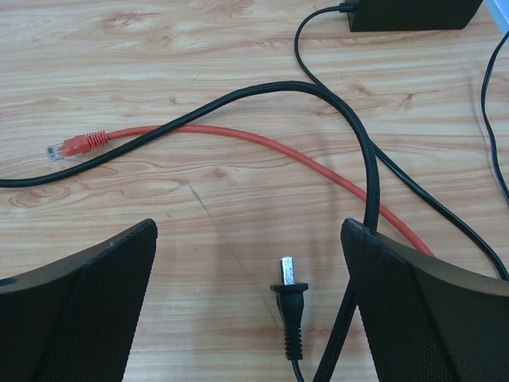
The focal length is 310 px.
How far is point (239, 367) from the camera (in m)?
0.18
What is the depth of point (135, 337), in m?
0.19
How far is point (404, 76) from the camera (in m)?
0.26
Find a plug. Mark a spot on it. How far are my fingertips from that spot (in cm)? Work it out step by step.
Where the fingertips would meet: pixel (248, 231), depth ≈ 14.9 cm
Plug: pixel (290, 290), depth ≈ 17.2 cm
Forward = object depth - fingertip depth = 17.2 - 14.9 = 2.3 cm
Right of the fingertips ≈ 2.3 cm
Down from the fingertips ≈ 3.6 cm
Total distance = sqrt(forward^2 + right^2 + down^2) = sqrt(2.3^2 + 2.3^2 + 3.6^2) = 4.9 cm
